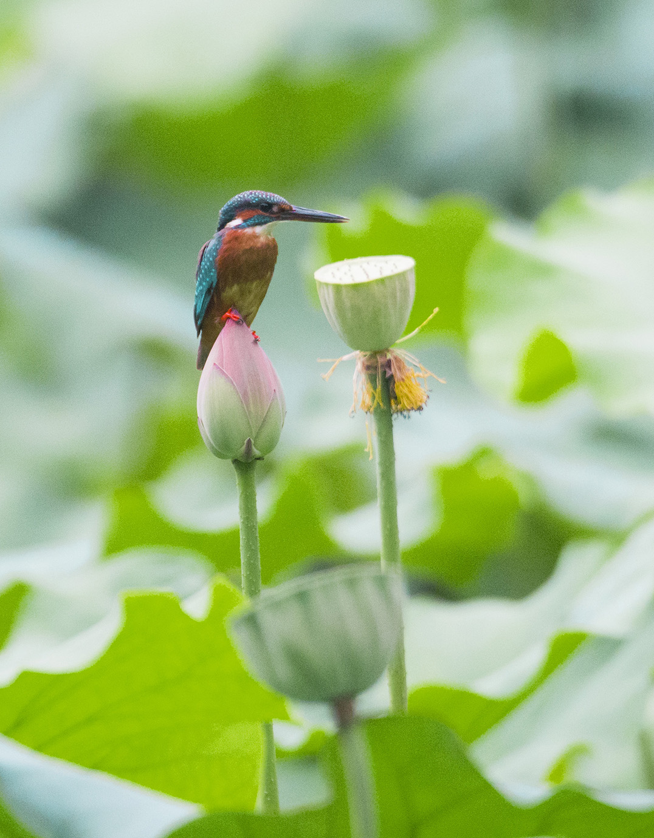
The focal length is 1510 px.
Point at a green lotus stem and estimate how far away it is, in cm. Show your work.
Location: (252, 590)
Opposite edges: (240, 460), (273, 812)
Size in pixels = sqrt((273 - 240)^2 + (812 - 460)^2) = 354 px
Physical size: about 23.3 cm
Distance from the camera = focal length * physical size / size in pixels = 1510 * 23.3 / 354 = 99.4 cm
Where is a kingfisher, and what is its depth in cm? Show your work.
Location: (241, 260)
Opposite edges: (198, 369), (278, 196)
Size in pixels = sqrt((278 - 198)^2 + (369 - 196)^2) = 191 px
Physical size: about 13.1 cm
Distance from the camera = focal length * physical size / size in pixels = 1510 * 13.1 / 191 = 103.6 cm
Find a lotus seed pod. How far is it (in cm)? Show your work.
Location: (322, 632)
Opposite edges: (245, 657), (399, 607)
Size in pixels = sqrt((399 - 245)^2 + (657 - 607)^2) = 162 px
Physical size: about 9.2 cm
Distance from the camera = focal length * physical size / size in pixels = 1510 * 9.2 / 162 = 85.8 cm
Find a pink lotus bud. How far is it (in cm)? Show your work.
Location: (240, 396)
Opposite edges: (231, 309), (245, 462)
Size in pixels = sqrt((245 - 231)^2 + (462 - 309)^2) = 154 px
Physical size: about 9.9 cm
Distance from the camera = focal length * physical size / size in pixels = 1510 * 9.9 / 154 = 97.1 cm
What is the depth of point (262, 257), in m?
1.040
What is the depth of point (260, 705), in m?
1.081
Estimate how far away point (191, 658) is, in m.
1.100
